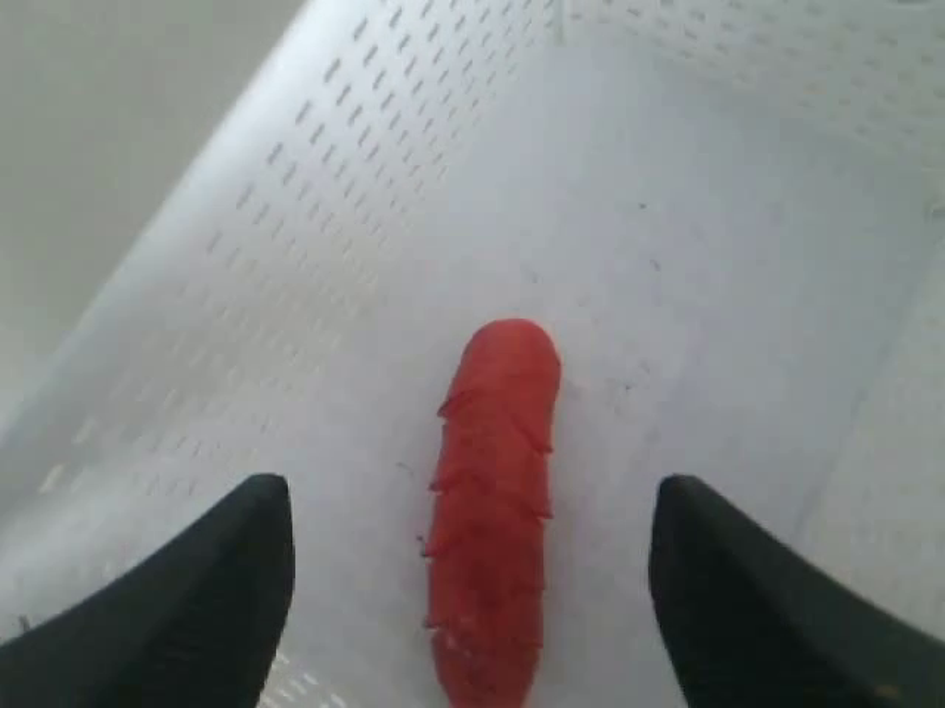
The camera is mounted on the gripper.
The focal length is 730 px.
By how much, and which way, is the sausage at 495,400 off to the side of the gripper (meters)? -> 0.005 m right
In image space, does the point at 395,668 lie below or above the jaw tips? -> below
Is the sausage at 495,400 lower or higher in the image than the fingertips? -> higher
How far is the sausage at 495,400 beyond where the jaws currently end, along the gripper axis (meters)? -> about 0.060 m
